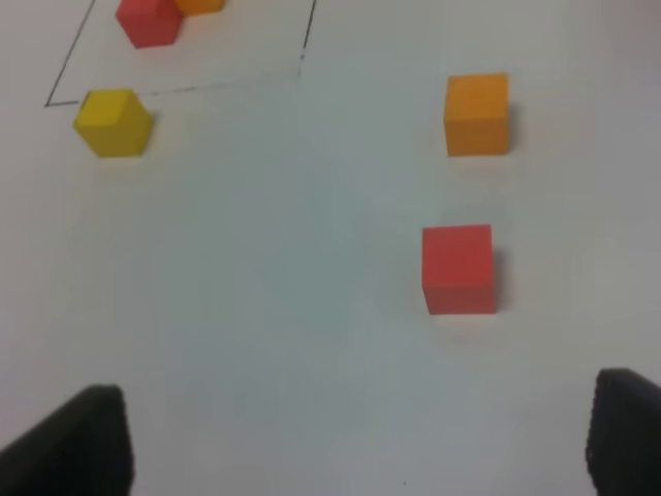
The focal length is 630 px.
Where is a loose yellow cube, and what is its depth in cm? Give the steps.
Position in the image: (113, 123)
Opposite edges: (74, 123), (152, 123)
Apparent size = 152 - 74 = 78 px
True size: about 6.1 cm
Depth = focal length * true size / apparent size = 630 * 6.1 / 78 = 49.3 cm
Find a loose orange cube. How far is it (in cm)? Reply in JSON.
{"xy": [477, 115], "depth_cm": 41.3}
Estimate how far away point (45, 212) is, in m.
0.512
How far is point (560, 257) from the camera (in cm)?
39.0
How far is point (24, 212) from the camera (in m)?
0.517
